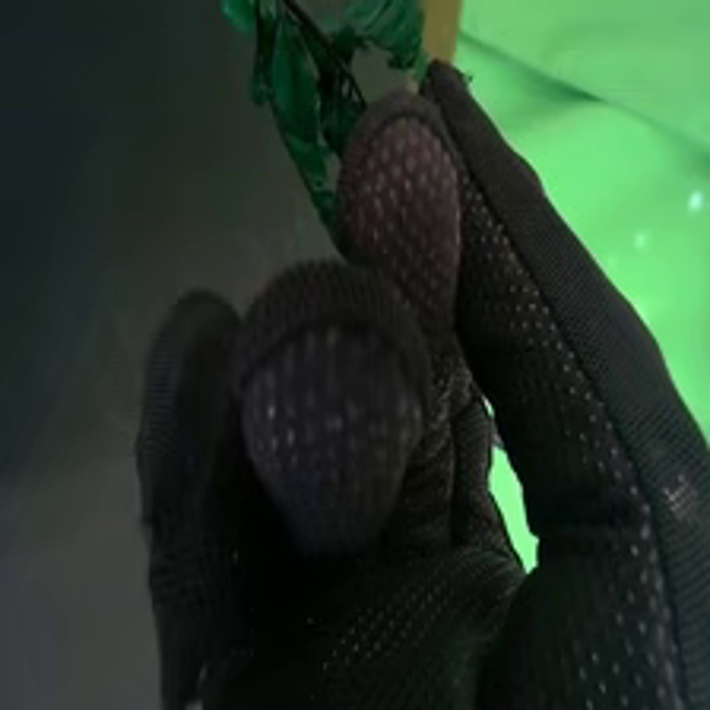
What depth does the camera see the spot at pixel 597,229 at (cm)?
Roughly 107.0 cm from the viewpoint.
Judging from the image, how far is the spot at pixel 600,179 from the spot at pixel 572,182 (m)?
Just about 0.074 m.
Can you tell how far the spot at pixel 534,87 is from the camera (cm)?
The camera is 108.6 cm from the spot at pixel 534,87.
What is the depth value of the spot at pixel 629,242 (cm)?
The depth is 104.5 cm.
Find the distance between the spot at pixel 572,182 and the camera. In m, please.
I'd say 1.068 m.
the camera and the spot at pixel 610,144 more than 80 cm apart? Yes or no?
yes
